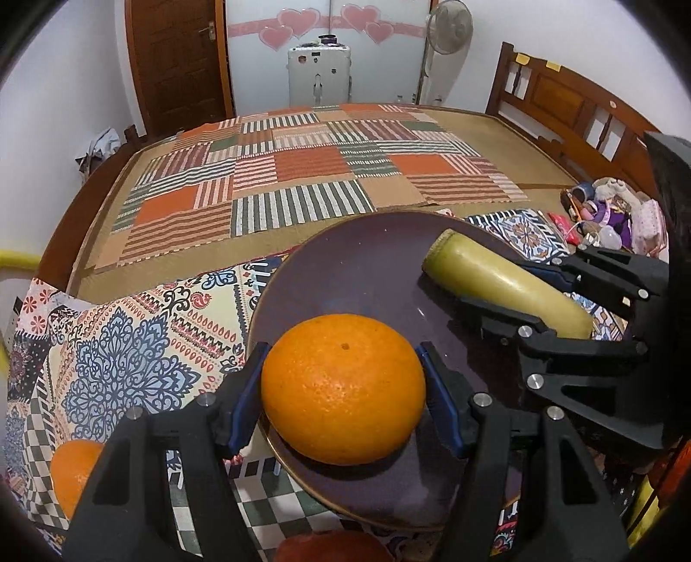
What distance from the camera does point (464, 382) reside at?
0.270ft

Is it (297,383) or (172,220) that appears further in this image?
(172,220)

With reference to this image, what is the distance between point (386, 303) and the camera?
15.6 centimetres

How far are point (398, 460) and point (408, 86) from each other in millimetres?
2277

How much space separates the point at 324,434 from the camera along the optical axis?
0.072 m

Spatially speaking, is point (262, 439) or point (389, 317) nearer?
point (262, 439)

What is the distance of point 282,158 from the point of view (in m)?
0.645

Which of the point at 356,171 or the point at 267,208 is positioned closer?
the point at 267,208

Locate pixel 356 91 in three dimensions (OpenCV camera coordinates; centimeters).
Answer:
(7.4, -139.2, 161.6)

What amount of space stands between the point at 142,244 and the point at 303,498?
580 millimetres

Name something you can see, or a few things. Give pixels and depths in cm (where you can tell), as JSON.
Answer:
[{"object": "yellow-green husk-covered cylinder", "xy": [505, 285], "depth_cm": 12.0}, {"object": "striped patchwork mat", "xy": [302, 173], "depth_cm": 60.2}, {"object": "patterned cloth", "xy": [130, 346], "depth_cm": 13.8}, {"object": "dark purple plate", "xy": [354, 268], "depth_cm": 16.6}, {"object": "wooden headboard", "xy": [575, 103]}]

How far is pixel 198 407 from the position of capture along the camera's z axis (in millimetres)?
65

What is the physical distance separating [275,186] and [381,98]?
169.6cm

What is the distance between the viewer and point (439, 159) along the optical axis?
694 millimetres

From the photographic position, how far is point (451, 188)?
596 millimetres

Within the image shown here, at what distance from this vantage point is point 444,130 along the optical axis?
0.876m

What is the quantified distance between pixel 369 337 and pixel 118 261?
601 millimetres

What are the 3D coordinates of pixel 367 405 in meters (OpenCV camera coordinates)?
(0.006, 0.038, 0.075)
